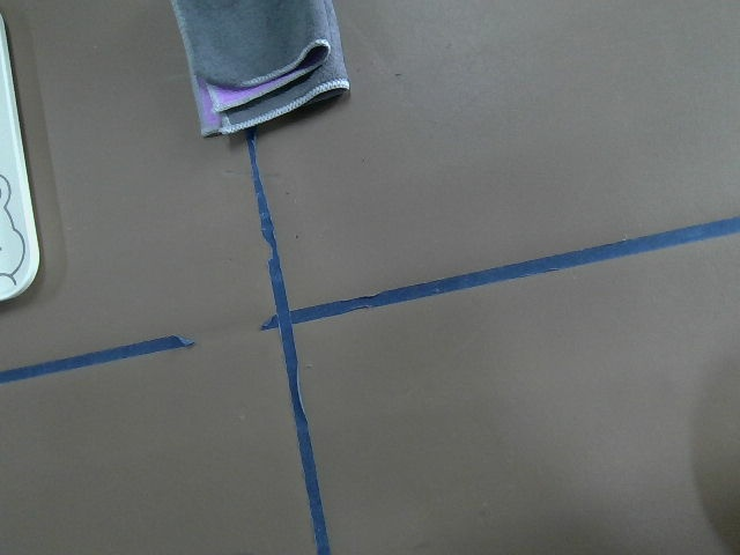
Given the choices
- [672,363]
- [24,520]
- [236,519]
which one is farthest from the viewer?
[24,520]

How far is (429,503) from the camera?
366mm

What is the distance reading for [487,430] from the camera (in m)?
0.36

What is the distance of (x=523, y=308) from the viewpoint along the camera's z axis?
0.36 metres

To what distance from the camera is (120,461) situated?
416 mm

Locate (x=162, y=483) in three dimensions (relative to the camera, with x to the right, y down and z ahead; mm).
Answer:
(-159, 159, 408)

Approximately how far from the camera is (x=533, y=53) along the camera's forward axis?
14.49 inches

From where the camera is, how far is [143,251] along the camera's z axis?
421 millimetres

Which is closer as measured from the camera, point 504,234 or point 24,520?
point 504,234

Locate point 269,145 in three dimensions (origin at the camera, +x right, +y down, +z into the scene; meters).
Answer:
(-0.077, -0.099, 0.404)

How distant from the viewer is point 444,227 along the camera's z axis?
37.4cm

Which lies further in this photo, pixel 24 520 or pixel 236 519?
pixel 24 520

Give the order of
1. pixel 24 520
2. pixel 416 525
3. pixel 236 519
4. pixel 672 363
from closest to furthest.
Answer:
pixel 672 363 → pixel 416 525 → pixel 236 519 → pixel 24 520

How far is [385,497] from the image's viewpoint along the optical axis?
14.64 inches

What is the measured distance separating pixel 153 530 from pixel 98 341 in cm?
15.1

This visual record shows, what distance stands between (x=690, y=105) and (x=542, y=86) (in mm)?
94

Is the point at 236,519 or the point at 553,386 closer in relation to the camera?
the point at 553,386

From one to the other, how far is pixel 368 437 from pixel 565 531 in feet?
0.47

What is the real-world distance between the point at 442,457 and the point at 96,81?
40.2 cm

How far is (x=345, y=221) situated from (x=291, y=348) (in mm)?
101

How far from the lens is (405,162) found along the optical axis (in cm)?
38.2

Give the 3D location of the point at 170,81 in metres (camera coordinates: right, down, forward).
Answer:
(-0.160, -0.155, 0.425)

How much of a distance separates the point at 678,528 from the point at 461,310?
19.0 centimetres
